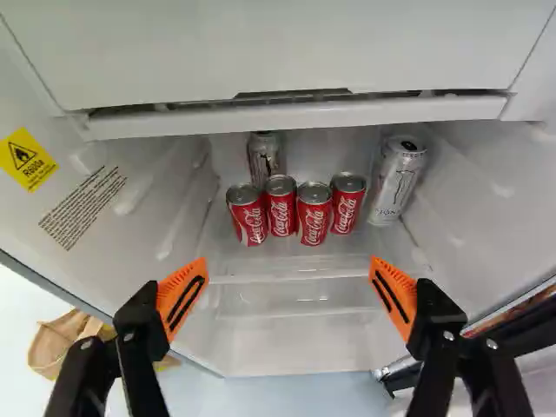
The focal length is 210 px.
**Question:** camera to the taller silver can at x=396, y=180 distance pls
Use centimetres.
**Answer:** 31.0 cm

**Question:** which of the spot at pixel x=238, y=179 and the spot at pixel x=409, y=206 does the camera see from farther away
**Answer:** the spot at pixel x=238, y=179

**Question:** How far apart, point to point, are the white panel at x=287, y=47 and the taller silver can at x=396, y=180? Use centimetres.
**Answer:** 25.3 cm

**Question:** nearer the camera? the spot at pixel x=345, y=401 or the white panel at x=287, y=47
**Answer:** the white panel at x=287, y=47

**Question:** Camera-to-spot at pixel x=132, y=94 range? Use centimetres.
**Answer:** 13.6 cm

